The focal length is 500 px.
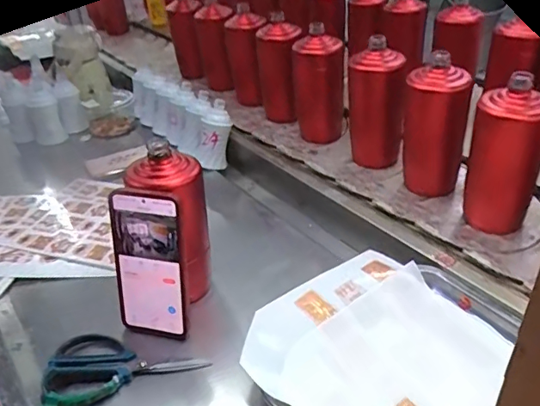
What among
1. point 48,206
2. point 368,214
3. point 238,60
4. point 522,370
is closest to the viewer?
point 522,370

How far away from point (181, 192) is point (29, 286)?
27.8 centimetres

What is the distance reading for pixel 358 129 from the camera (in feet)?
2.752

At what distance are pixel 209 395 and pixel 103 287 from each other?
21.2 centimetres

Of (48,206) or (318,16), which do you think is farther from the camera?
(318,16)

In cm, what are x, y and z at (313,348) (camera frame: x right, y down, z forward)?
(4.4, 14.8, 51.0)

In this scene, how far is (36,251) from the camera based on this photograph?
691 millimetres

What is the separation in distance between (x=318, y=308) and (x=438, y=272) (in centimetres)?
15.6

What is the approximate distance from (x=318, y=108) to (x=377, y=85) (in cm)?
18.0

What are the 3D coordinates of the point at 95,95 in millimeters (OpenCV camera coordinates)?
(-392, -240, 1122)

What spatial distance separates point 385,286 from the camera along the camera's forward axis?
0.574 metres

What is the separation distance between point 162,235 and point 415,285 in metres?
0.292

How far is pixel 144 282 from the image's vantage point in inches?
21.68

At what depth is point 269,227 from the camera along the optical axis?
2.477 feet

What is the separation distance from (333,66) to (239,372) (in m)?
0.581

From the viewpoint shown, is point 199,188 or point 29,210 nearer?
point 199,188

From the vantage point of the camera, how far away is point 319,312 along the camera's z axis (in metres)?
0.545

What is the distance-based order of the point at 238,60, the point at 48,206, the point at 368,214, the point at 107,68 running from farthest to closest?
1. the point at 107,68
2. the point at 238,60
3. the point at 48,206
4. the point at 368,214

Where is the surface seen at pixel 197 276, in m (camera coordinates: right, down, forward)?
(-0.086, 0.087, 0.594)

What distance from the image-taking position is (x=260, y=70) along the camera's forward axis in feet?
3.454

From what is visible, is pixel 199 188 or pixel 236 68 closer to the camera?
pixel 199 188

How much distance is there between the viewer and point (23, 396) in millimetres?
490

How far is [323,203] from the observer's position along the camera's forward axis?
757 mm
